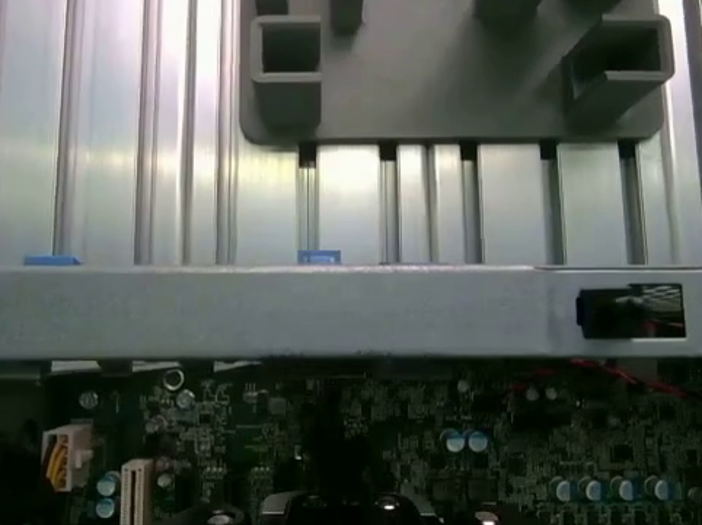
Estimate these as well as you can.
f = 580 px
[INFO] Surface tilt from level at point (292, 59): 71 deg
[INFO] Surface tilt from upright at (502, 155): 90 deg
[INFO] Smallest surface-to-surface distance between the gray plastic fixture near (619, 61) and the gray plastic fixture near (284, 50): 0.12 m
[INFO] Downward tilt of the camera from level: 80 deg
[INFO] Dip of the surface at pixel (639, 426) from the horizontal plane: 1 deg
